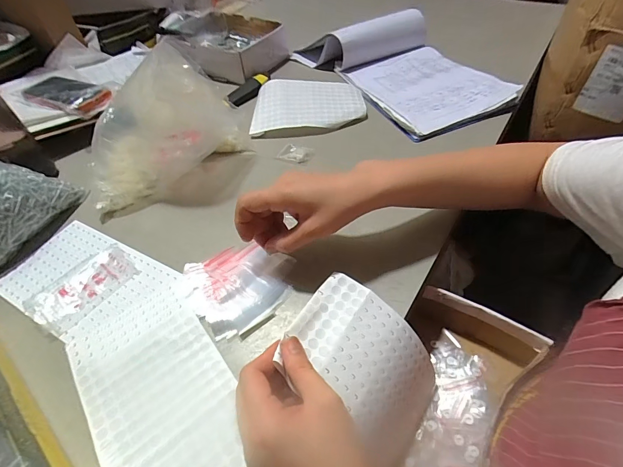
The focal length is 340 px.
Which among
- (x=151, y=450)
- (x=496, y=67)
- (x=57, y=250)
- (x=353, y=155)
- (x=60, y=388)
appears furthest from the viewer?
(x=496, y=67)

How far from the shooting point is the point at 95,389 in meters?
0.32

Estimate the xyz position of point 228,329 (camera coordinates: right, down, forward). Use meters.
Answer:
(-0.086, 0.099, 0.350)

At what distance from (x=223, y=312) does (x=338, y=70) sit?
0.57 metres

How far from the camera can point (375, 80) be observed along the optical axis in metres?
0.66

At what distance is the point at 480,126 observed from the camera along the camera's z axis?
56.2cm

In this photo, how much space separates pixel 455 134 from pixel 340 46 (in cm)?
29.6

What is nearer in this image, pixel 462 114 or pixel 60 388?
pixel 60 388

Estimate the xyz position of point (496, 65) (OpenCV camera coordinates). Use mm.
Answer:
(583, -531, 1066)

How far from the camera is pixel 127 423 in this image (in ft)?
1.00

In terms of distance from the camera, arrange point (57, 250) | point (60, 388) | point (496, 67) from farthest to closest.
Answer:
point (496, 67) → point (57, 250) → point (60, 388)

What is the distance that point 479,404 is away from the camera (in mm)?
378

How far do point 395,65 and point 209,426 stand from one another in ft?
2.28

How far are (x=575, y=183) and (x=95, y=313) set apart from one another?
51.2cm

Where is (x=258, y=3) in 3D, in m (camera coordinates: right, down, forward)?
(-0.161, -0.703, 1.031)

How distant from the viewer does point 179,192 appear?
1.669 ft

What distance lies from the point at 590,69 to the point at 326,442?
2.246 ft

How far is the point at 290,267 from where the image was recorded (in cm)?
40.3

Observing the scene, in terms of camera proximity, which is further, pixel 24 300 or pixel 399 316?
pixel 24 300

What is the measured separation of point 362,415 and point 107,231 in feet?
1.32

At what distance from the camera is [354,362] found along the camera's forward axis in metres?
0.31

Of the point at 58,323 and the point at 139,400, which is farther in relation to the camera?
the point at 58,323

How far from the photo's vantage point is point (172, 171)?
508mm
